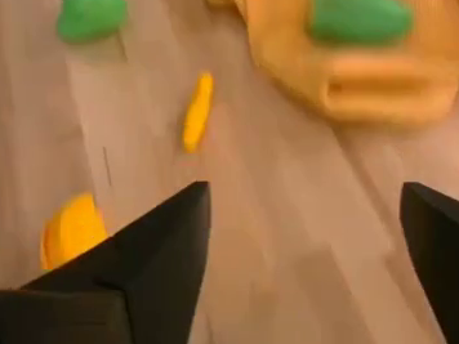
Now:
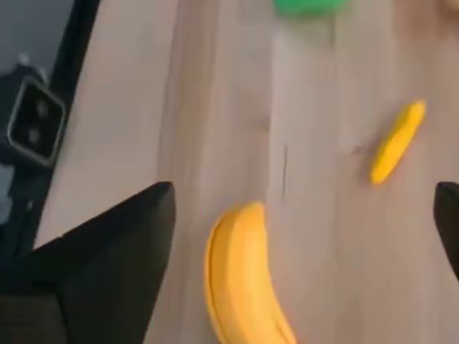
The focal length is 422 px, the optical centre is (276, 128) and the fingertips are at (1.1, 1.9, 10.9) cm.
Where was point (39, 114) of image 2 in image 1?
out of view
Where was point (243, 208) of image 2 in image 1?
[70, 201]
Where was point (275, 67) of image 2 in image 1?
[75, 86]
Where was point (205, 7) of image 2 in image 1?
out of view
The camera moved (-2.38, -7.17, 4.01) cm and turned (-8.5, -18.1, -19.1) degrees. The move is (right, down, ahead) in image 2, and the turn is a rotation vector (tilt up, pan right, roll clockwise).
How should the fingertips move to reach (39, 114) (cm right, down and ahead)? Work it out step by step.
Match in image 1: out of view, so can't triangulate
Depth by eye ≈ 25.6 cm
Right of the camera = (x - centre x) * depth / focal length = (39 - 276) * 25.6 / 422 = -14.4 cm
Down from the camera = (y - centre y) * depth / focal length = (114 - 128) * 25.6 / 422 = -0.8 cm
Offset = (right, down, depth) - fingertips = (-14.4, -0.8, 25.6) - (1.1, 1.9, 10.9) = (-15.5, -2.7, 14.7) cm
Between the fingers? no
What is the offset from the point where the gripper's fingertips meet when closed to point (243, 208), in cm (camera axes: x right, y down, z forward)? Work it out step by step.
Match in image 1: (70, 201)
Lens distortion: small
With the camera's turn undone = (70, 201) rotated by (8.5, 18.1, 19.1) degrees = (215, 91)
Shift in y = 91 - 208 = -117 px
Pixels from centre = 91 - 128 = -37 px
Depth = (focal length * move down - pixels from centre * move ahead) / shift = (422 * (-7.17) - (-37) * 4.01) / (-117) = (-3025.74 - (-148.37)) / (-117) = -2877.37 / (-117) = 24.6 cm
Right of the camera = (x - centre x) * depth / focal length = (243 - 276) * 24.6 / 422 = -1.9 cm
Down from the camera = (y - centre y) * depth / focal length = (208 - 128) * 24.6 / 422 = 4.7 cm
Offset = (right, down, depth) - fingertips = (-1.9, 4.7, 24.6) - (1.1, 1.9, 10.9) = (-3.0, 2.8, 13.7) cm
Between the fingers? no
